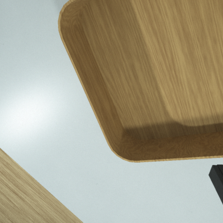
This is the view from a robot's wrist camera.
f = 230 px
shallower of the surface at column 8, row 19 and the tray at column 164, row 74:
the tray at column 164, row 74
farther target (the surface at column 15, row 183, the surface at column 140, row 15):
the surface at column 15, row 183
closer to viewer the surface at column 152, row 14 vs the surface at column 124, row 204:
the surface at column 152, row 14
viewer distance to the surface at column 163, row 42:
23 centimetres
